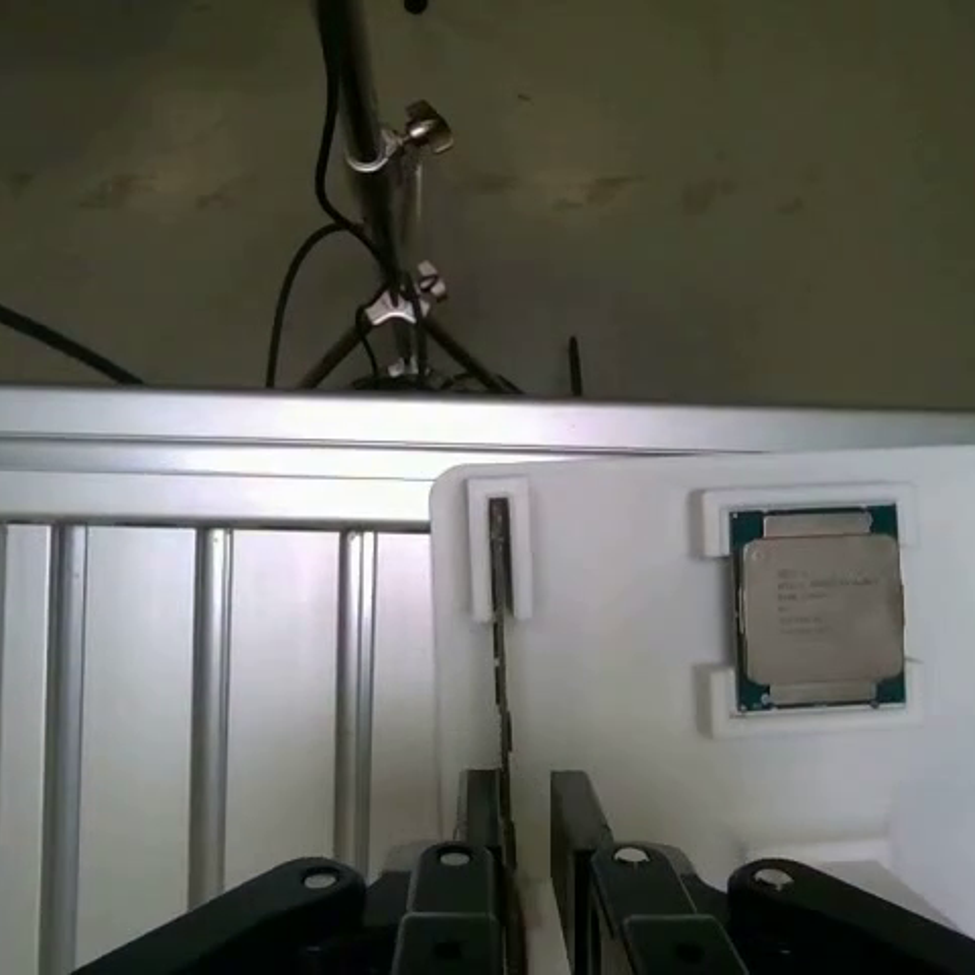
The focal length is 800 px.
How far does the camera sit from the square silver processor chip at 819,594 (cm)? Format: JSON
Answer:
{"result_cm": 20.6}
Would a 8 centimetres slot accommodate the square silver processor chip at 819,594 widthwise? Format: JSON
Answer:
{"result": true}
